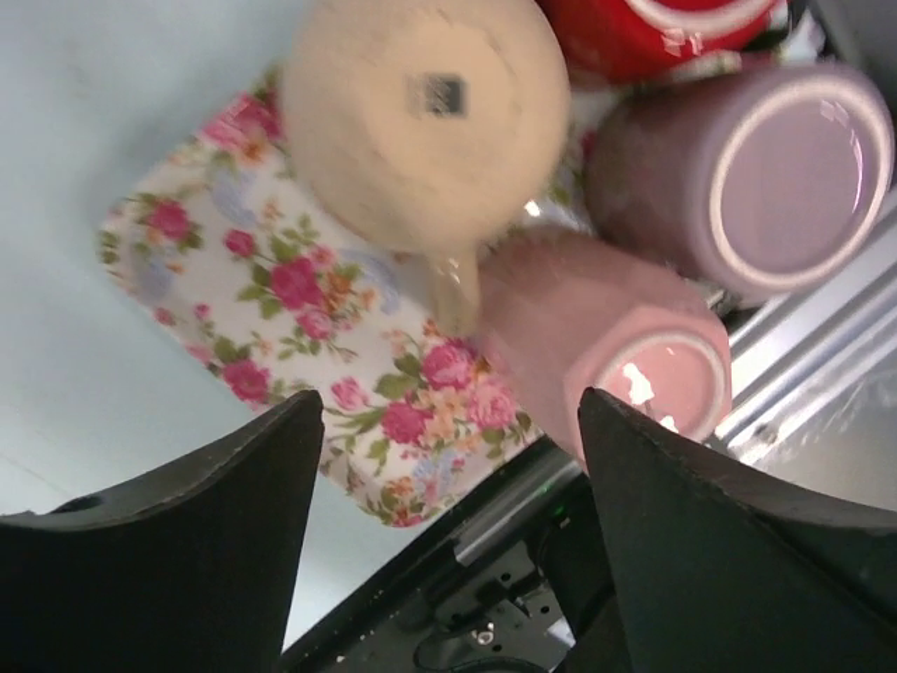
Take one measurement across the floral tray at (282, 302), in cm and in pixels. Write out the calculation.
True span: about 21.3 cm
Edges: (177, 149), (445, 507)
Apparent span = sqrt((445 - 177)^2 + (507 - 149)^2) = 447 px
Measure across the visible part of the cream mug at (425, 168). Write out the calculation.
True span: about 8.4 cm
Edges: (295, 168), (552, 168)
Apparent span = 552 - 295 = 257 px
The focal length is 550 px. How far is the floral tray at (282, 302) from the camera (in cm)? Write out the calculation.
Depth = focal length * true span / apparent span = 550 * 21.3 / 447 = 26.2 cm
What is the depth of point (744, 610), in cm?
6.7
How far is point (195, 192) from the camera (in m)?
0.24
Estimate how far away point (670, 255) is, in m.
0.22
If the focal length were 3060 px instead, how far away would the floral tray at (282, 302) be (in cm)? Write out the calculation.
Depth = focal length * true span / apparent span = 3060 * 21.3 / 447 = 145.8 cm
